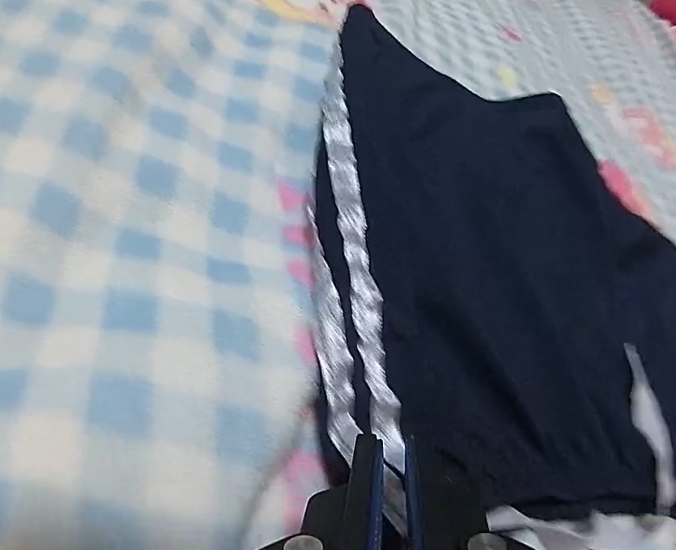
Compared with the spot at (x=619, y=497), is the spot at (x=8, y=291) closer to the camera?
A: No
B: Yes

B

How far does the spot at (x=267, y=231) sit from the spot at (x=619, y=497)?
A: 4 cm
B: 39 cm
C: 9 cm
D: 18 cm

D

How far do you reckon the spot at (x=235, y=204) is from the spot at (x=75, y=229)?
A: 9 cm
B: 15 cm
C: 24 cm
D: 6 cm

D

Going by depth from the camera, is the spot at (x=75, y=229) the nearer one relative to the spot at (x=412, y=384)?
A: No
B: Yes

B

